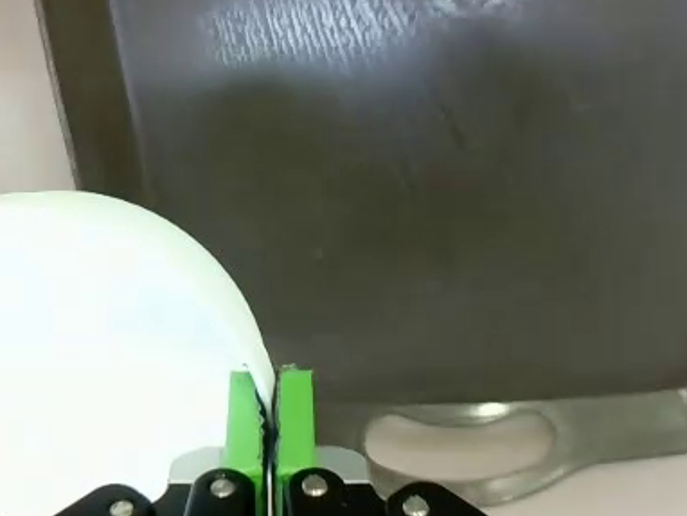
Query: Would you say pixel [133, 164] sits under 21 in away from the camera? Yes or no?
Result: yes
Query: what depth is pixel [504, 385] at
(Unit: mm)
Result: 282
